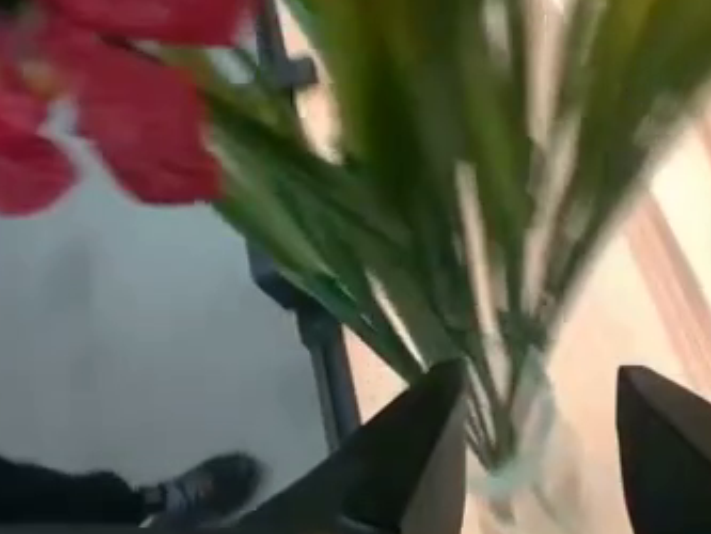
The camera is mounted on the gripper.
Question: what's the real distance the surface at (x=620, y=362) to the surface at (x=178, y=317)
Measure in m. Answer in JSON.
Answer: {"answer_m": 1.294}

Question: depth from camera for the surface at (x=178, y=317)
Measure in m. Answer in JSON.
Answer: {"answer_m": 1.517}

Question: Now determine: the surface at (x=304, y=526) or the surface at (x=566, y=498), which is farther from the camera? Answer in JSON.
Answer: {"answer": "surface at (x=566, y=498)"}

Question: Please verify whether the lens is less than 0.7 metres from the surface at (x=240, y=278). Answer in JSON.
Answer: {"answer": false}

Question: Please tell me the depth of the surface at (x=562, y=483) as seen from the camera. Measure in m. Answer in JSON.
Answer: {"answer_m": 0.307}

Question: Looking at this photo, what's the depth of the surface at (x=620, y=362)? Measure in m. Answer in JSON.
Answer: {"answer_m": 0.320}

